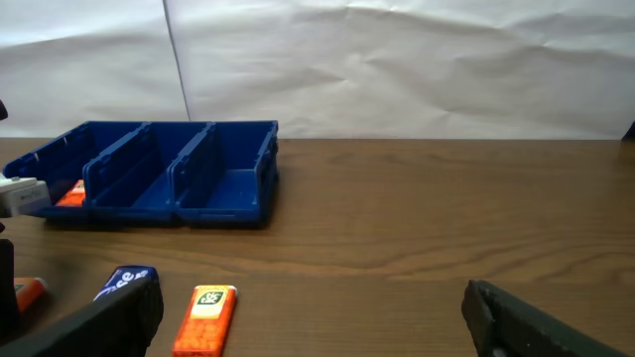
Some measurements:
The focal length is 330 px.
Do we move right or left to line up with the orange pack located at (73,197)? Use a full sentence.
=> To center on the orange pack located at (73,197), the arm must translate left.
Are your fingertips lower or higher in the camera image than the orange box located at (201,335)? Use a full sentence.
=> The fingertips are higher in the camera image.
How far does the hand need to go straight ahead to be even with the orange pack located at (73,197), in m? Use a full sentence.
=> Moving straight along its axis, the tool tip reaches the level of the orange pack located at (73,197) after 0.279 m.
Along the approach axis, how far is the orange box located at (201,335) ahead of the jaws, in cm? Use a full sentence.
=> Moving straight along its axis, the tool tip reaches the level of the orange box located at (201,335) after 9.0 cm.
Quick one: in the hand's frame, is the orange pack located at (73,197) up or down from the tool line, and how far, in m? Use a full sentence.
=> The TCP, moving up or down in gripper coordinates to center on the orange pack located at (73,197), needs to go 0.143 m down.
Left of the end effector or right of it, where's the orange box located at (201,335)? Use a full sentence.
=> Relative to the end effector, the orange box located at (201,335) falls on the left.
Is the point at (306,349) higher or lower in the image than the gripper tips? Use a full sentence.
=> In the image, the point at (306,349) appears lower than the gripper tips.
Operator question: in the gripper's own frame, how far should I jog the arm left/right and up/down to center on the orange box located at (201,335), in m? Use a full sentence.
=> Aligning the claw with the orange box located at (201,335) in the tool frame takes 0.091 m left and 0.151 m down.
